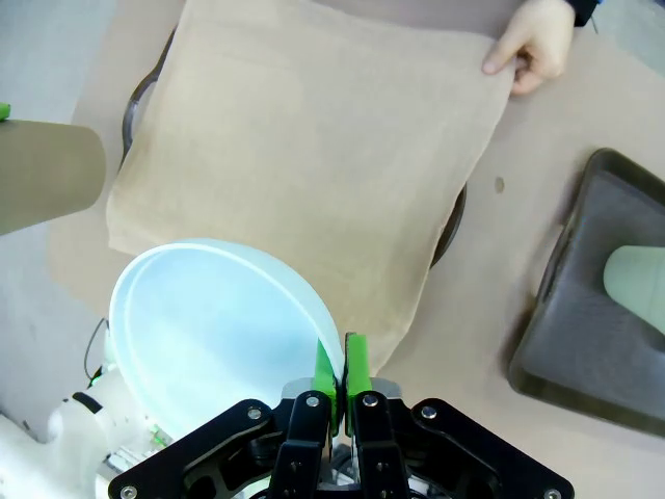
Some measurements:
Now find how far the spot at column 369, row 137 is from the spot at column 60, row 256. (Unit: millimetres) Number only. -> 511
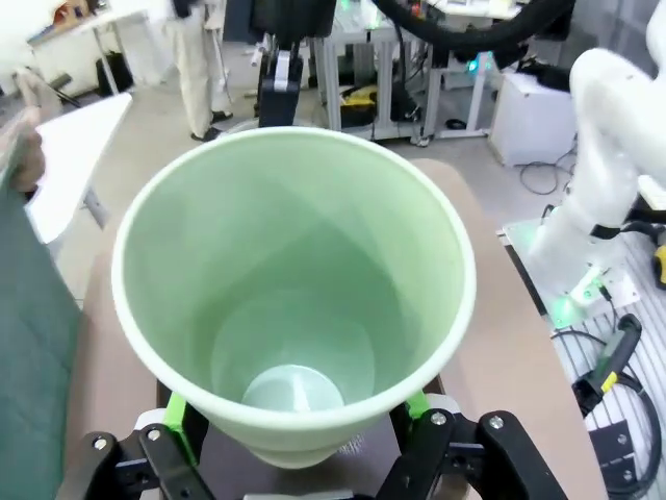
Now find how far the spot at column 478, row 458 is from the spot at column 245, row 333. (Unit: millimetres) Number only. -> 122
